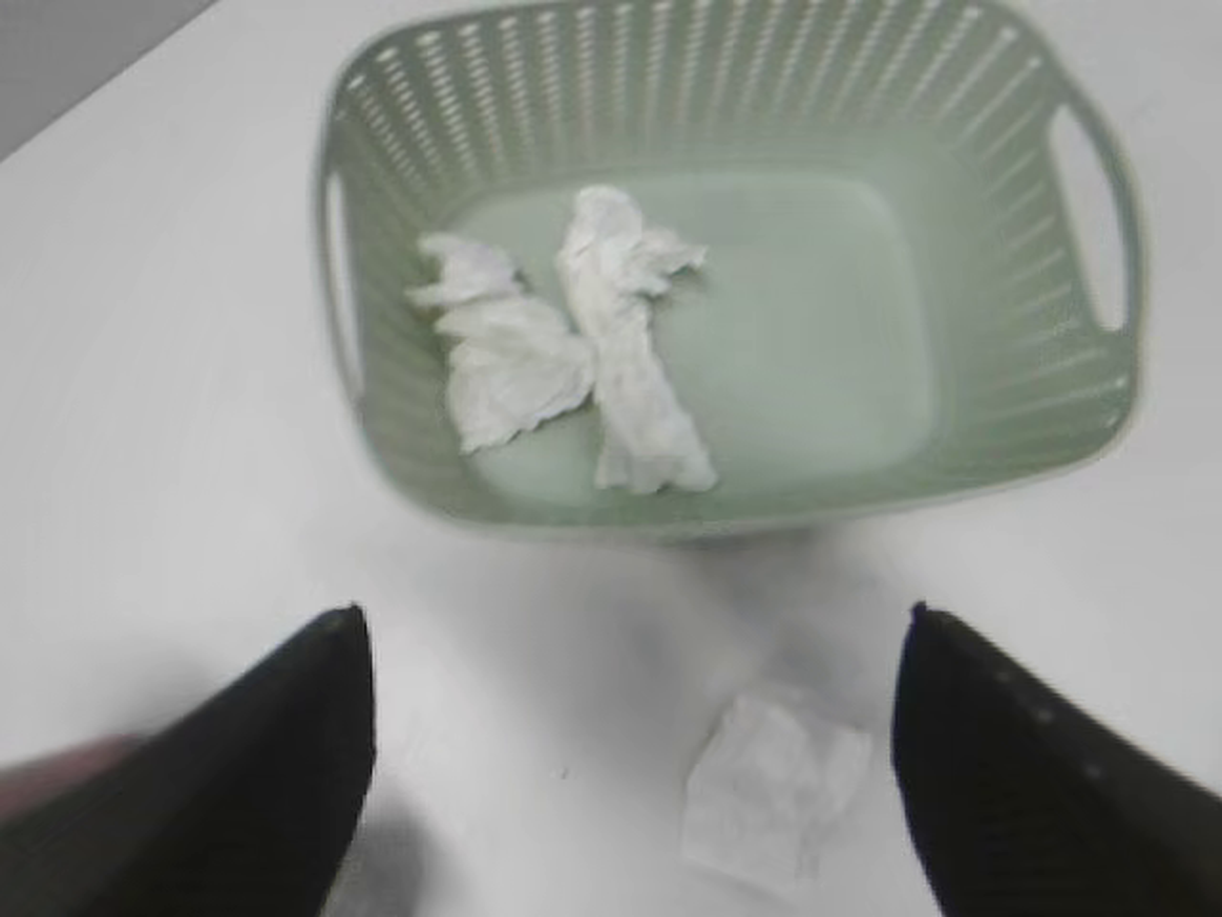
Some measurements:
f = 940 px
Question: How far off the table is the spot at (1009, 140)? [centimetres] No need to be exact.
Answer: Approximately 5cm

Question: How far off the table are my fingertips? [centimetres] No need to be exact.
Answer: Approximately 21cm

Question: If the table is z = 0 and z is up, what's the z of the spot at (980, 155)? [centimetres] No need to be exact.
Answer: Approximately 4cm

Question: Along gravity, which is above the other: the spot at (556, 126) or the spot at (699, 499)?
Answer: The spot at (556, 126)

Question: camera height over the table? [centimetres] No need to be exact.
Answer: Approximately 33cm

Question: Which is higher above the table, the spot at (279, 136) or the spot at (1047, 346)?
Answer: The spot at (1047, 346)

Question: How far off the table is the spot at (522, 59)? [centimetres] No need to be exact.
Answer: Approximately 6cm

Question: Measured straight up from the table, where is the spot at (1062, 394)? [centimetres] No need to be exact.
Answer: Approximately 5cm

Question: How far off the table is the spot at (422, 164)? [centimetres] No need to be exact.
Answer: Approximately 3cm

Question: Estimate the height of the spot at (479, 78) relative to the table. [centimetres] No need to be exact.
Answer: Approximately 6cm

